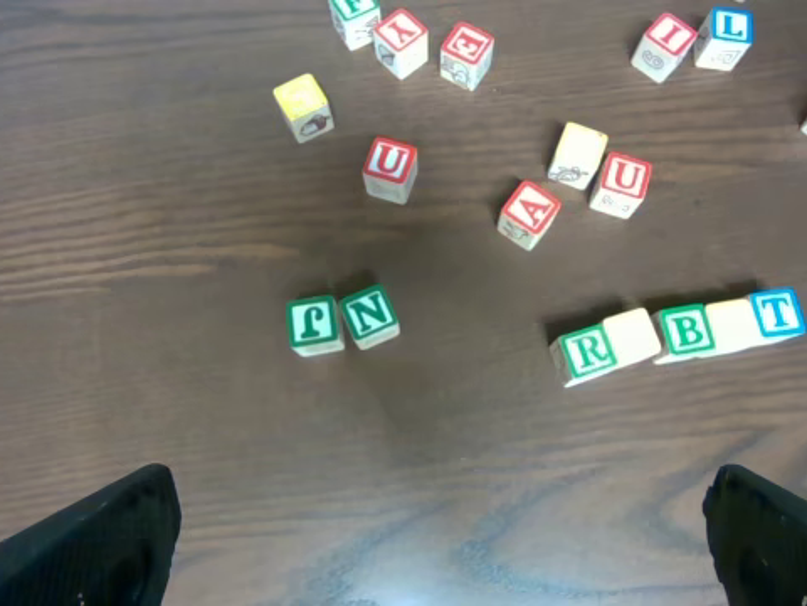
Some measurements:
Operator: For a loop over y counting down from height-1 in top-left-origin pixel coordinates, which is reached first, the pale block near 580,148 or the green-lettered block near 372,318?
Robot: The green-lettered block
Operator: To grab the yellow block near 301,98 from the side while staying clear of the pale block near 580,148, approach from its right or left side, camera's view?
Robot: Left
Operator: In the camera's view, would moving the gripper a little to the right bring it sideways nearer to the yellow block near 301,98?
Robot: No
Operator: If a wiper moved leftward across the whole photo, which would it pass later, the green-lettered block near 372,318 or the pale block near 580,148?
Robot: The green-lettered block
